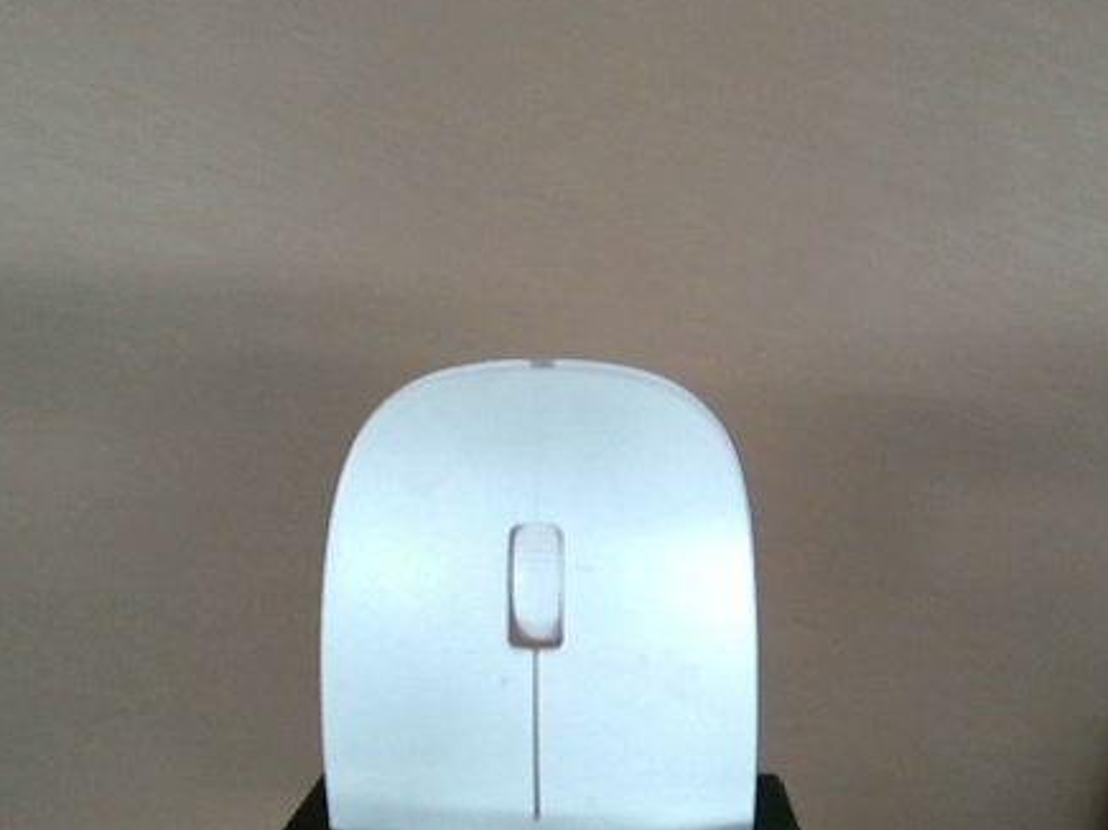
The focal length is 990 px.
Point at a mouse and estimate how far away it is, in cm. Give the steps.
Position in the image: (538, 597)
Endpoints: (324, 717), (755, 717)
Span in pixels = 755 - 324 = 431 px
Actual span ~ 5.8 cm
Depth = focal length * actual span / span in pixels = 990 * 5.8 / 431 = 13.3 cm
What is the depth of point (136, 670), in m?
0.247
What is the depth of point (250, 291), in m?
0.227
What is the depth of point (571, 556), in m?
0.130
